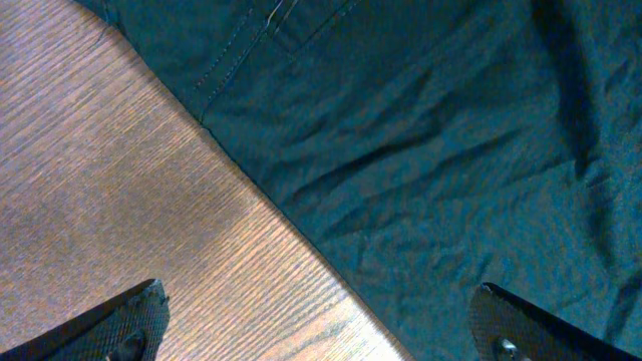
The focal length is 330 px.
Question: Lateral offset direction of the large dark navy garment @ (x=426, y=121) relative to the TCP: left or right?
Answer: right

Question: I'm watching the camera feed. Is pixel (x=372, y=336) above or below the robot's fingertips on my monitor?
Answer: below

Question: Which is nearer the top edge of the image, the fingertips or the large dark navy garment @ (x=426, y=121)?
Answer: the large dark navy garment @ (x=426, y=121)

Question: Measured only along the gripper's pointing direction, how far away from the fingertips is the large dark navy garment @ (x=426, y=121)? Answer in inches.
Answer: 5.2

